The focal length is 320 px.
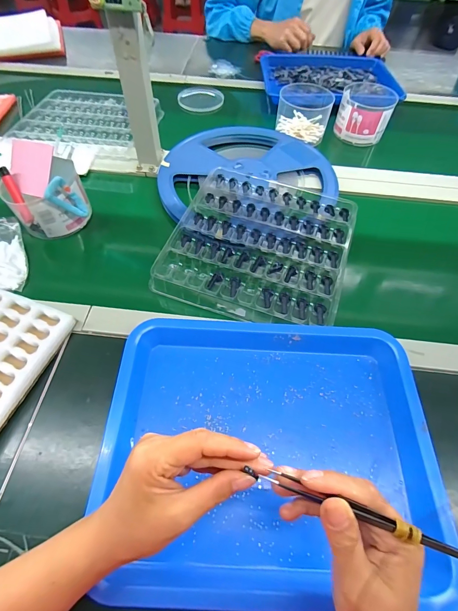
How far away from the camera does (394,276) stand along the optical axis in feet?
2.92

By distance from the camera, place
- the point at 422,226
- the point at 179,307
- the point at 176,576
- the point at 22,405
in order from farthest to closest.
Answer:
1. the point at 422,226
2. the point at 179,307
3. the point at 22,405
4. the point at 176,576

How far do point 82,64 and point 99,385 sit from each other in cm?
94.7

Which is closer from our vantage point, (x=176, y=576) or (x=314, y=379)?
(x=176, y=576)

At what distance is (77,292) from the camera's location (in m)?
0.57

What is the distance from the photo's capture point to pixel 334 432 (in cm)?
35.1

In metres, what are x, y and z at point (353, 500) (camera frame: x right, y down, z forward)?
(0.080, 0.126, 0.204)

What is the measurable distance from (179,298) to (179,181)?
9.95 inches

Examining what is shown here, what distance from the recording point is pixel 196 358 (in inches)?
15.60

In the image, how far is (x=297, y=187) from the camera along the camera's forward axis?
57.4 centimetres

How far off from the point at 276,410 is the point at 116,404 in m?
0.18

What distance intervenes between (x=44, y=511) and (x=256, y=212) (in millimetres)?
458

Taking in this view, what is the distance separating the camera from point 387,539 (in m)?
0.20

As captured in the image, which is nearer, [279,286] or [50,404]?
[50,404]

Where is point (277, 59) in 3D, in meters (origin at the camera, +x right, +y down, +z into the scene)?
(0.131, -0.668, 0.861)

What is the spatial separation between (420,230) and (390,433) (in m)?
0.65

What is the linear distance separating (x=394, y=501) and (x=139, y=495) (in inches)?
10.39

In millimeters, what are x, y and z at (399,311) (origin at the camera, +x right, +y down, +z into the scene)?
(504, 18, 935)

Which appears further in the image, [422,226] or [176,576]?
[422,226]

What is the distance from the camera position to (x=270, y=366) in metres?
0.39

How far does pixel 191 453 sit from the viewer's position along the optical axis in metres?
0.22

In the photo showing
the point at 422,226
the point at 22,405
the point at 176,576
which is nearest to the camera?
the point at 176,576

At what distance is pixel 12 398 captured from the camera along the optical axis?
350 millimetres
